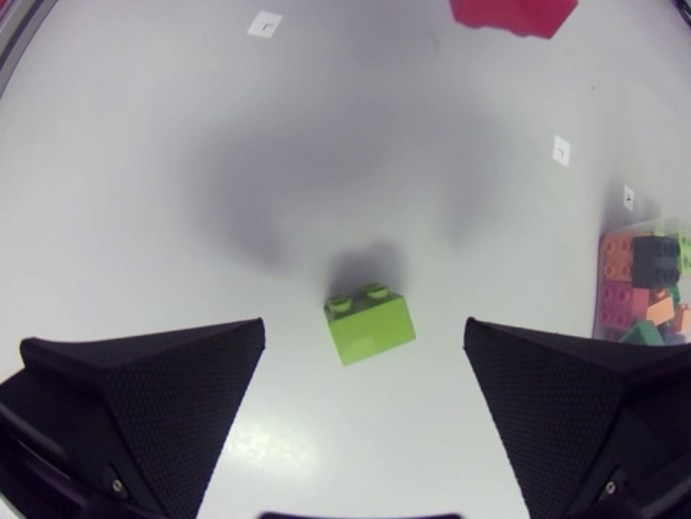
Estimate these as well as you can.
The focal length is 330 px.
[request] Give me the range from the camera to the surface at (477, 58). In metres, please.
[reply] 0.162
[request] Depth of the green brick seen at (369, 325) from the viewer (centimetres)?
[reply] 12.4
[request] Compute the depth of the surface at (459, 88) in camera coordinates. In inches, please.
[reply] 6.3
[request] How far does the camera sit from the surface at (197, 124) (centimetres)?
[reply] 14.4
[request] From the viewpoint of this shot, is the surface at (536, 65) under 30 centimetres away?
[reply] yes
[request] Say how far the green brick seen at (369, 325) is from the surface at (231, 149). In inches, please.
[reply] 4.1
